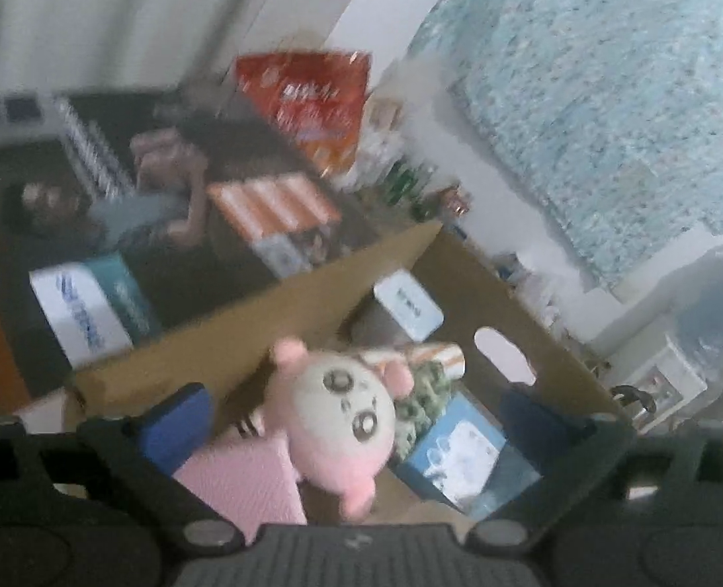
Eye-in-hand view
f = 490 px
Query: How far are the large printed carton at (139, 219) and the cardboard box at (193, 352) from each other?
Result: Roughly 30.0 centimetres.
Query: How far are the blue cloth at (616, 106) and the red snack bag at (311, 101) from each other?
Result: Roughly 104.3 centimetres.
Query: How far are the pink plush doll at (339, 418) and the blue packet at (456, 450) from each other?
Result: Roughly 14.7 centimetres.
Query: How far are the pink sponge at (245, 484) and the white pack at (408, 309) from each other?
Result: Roughly 22.3 centimetres.
